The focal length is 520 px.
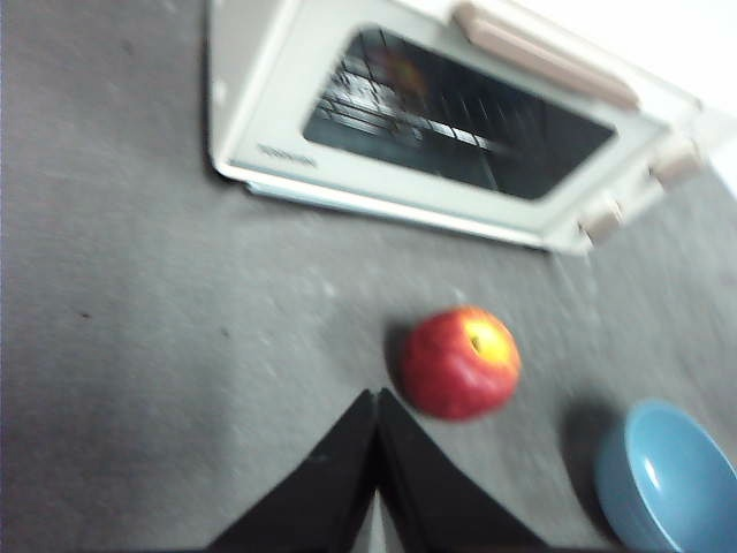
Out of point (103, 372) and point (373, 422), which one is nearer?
point (373, 422)

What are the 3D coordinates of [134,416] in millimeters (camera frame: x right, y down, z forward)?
(-122, 70, 264)

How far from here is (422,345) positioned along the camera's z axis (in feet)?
1.08

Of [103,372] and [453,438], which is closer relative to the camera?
[103,372]

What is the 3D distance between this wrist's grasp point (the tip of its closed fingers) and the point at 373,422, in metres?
0.02

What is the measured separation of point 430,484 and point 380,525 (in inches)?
9.36

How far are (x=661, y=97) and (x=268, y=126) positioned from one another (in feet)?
0.87

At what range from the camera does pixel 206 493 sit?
0.26 meters

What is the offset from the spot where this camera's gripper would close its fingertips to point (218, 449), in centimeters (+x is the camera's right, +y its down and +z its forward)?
(-8.4, 6.1, 15.2)

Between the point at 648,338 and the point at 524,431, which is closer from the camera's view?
the point at 524,431

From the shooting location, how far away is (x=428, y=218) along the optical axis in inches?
16.98

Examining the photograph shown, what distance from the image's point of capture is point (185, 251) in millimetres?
332

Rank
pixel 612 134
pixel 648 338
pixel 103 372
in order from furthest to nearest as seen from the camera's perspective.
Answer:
pixel 648 338
pixel 612 134
pixel 103 372

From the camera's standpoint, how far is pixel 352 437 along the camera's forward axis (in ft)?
0.32

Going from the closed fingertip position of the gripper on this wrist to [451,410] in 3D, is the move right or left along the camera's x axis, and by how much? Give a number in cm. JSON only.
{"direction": "right", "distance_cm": 4.5}

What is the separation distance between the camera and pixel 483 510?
7.2cm

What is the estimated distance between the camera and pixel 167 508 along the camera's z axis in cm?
24.9

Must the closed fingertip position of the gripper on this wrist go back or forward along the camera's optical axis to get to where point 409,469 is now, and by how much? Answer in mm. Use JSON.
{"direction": "back", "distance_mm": 40}

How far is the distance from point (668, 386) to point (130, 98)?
0.55 meters

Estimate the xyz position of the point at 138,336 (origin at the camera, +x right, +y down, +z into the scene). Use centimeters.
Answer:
(-13.0, 3.3, 28.8)

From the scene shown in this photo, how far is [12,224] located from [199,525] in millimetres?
191

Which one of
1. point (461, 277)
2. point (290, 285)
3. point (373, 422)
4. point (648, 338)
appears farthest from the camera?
point (648, 338)

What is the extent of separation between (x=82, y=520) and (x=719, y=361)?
643 millimetres

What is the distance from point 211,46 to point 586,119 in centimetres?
29.4

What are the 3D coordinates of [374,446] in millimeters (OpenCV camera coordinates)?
(0, 35, 107)

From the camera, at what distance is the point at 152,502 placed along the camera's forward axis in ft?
0.81

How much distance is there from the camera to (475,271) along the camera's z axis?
473 mm
